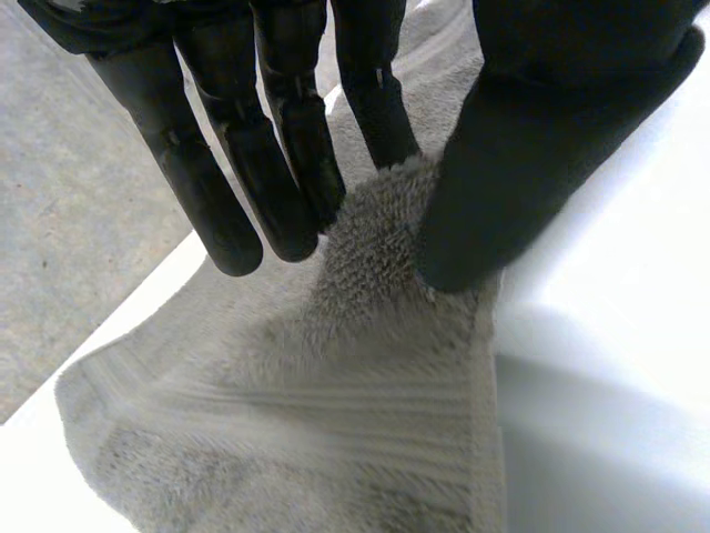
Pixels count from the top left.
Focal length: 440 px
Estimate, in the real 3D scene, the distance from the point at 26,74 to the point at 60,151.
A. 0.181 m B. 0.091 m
B.
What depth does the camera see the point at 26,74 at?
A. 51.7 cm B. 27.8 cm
A.
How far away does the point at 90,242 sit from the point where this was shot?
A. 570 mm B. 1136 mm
A.
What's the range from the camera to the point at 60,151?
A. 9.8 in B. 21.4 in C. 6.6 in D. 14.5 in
B.
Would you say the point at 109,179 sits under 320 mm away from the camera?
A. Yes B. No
B.
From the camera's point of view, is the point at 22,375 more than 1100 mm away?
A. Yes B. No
B.
